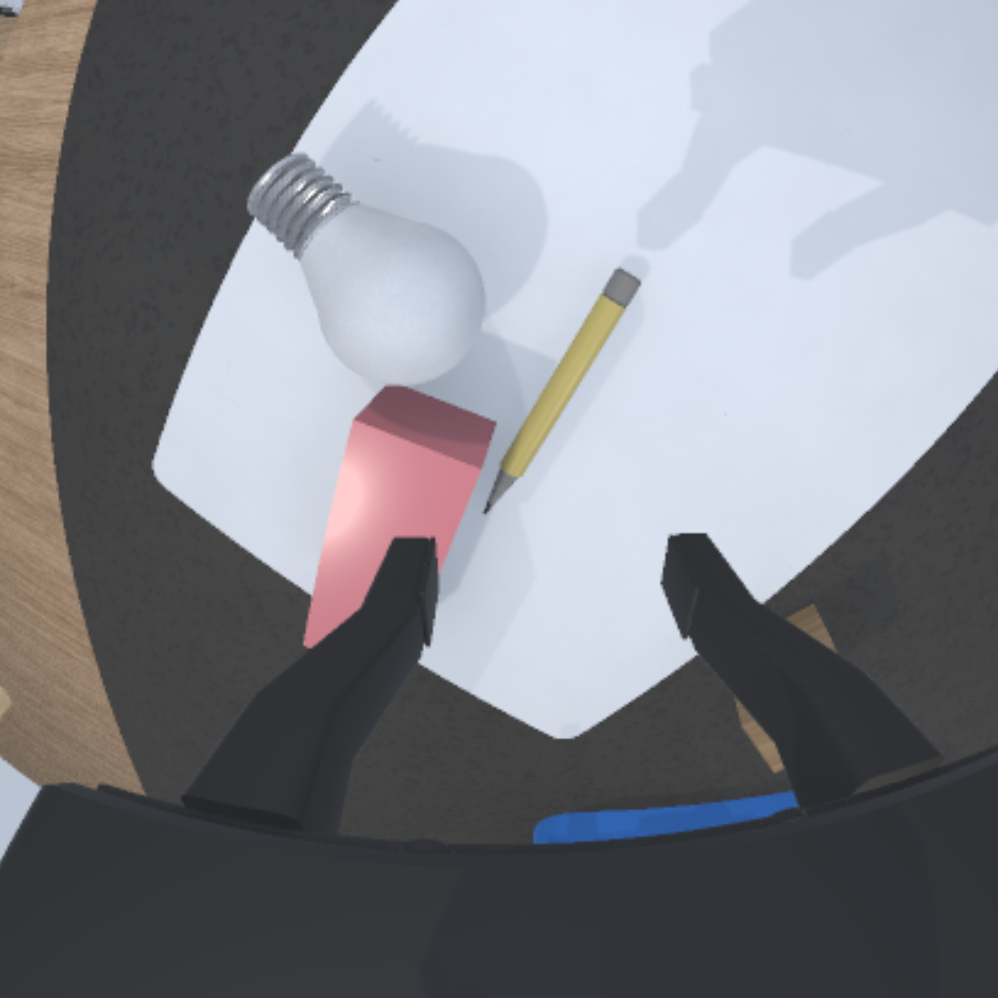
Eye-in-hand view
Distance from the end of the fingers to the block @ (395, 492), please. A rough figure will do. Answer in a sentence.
From the end effector fingertips to the block @ (395, 492) it is 8 centimetres.
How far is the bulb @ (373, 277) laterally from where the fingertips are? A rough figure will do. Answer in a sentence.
Relative to the jaws, the side-to-side position of the bulb @ (373, 277) is 4 centimetres to the left.
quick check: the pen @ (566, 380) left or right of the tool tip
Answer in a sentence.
Compared with the jaws, the pen @ (566, 380) is off to the right.
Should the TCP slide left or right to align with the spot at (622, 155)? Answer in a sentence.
From the hand's current position, the spot at (622, 155) is to the right.
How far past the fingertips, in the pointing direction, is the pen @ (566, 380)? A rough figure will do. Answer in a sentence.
Along the tool axis, the pen @ (566, 380) sits beyond the tool tip by 8 centimetres.
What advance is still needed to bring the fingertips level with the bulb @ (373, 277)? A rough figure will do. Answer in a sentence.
The remaining forward travel before the fingers are even with the bulb @ (373, 277) is 5 centimetres.
